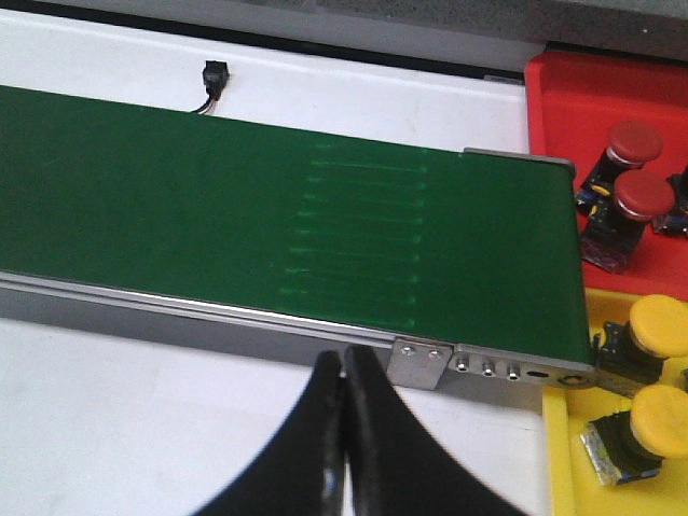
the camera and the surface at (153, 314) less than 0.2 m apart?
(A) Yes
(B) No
(B)
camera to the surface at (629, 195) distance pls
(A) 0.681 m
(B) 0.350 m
(B)
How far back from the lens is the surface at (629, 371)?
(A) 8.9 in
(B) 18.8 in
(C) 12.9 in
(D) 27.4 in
(C)
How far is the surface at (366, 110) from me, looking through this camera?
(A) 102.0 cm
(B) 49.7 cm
(B)
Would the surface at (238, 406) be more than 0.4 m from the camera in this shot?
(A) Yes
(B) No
(B)
